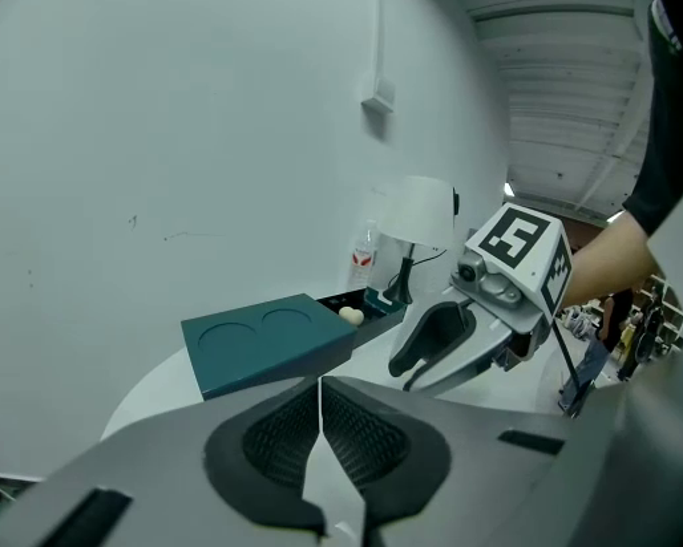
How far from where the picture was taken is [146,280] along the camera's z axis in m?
0.27

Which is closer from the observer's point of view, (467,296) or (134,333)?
(467,296)

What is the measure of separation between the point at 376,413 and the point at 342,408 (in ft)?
0.08

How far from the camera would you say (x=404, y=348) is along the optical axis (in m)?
0.19

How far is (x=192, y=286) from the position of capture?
0.33 m

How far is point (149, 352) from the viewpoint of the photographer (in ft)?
0.97

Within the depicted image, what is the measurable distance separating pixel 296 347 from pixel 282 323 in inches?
2.36

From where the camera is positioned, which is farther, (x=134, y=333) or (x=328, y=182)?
(x=328, y=182)

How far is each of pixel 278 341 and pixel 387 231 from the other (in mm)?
402

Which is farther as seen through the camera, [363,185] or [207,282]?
[363,185]

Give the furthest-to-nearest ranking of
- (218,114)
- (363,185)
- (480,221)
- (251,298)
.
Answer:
(480,221) → (363,185) → (251,298) → (218,114)

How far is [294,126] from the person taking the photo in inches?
14.29

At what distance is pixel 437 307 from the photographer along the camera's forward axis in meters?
0.20

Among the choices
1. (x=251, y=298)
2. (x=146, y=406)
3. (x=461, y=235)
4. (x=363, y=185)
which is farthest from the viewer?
(x=461, y=235)

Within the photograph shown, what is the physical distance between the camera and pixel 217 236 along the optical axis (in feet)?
1.12

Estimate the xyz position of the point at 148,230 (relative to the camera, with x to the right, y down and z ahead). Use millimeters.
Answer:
(-331, -81, 253)

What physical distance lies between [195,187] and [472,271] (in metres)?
0.42

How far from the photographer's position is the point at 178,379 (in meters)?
0.21

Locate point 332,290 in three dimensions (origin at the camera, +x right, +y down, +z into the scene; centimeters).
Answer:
(-2.5, 4.9, 58.3)

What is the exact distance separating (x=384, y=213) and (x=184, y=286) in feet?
1.75

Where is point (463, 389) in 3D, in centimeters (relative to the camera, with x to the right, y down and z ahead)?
(21.7, 19.8, 29.8)

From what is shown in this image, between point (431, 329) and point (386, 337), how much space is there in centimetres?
23.0

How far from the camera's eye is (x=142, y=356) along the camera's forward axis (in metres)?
0.29
